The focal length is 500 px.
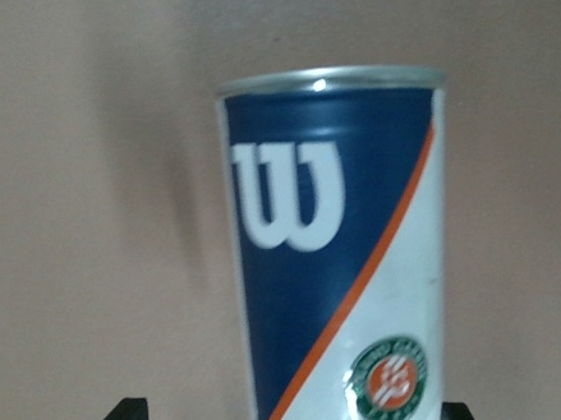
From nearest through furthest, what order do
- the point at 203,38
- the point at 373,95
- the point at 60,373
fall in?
the point at 373,95 < the point at 203,38 < the point at 60,373

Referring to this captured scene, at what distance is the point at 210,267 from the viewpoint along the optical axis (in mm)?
220

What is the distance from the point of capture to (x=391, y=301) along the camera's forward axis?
14.2 cm

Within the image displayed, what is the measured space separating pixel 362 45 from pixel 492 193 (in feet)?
0.272

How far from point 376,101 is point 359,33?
0.081 meters

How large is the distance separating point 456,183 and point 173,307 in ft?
0.447

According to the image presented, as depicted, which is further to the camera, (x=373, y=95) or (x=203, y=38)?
(x=203, y=38)

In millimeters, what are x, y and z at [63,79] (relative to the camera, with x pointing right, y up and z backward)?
(-87, 52, -213)

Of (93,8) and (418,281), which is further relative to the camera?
(93,8)

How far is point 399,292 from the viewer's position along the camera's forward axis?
0.466ft

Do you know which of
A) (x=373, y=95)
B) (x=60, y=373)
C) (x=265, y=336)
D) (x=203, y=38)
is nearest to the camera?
(x=373, y=95)

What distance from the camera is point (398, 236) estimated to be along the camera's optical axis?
139mm

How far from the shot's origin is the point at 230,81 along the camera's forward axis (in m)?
0.208

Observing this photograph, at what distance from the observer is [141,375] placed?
231mm

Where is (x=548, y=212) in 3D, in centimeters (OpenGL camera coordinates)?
(11.7, -0.1, -20.6)

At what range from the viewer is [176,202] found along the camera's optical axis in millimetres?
217

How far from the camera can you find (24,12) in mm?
210

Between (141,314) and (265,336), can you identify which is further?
(141,314)

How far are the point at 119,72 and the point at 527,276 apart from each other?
19.4 centimetres

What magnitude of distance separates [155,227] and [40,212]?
0.162 feet

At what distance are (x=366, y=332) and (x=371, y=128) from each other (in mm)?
58

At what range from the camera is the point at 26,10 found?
210mm

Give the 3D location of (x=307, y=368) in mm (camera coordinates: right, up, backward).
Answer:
(8, -48, -146)
